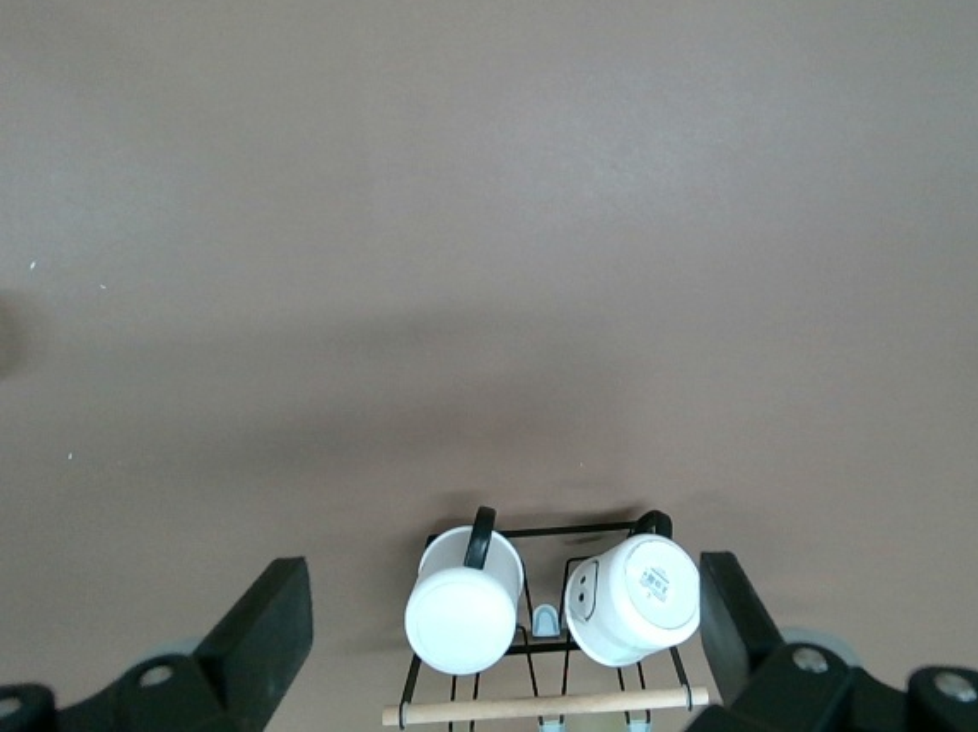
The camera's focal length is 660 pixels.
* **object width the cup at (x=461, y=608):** 0.08 meters
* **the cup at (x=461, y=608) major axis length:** 0.13 meters
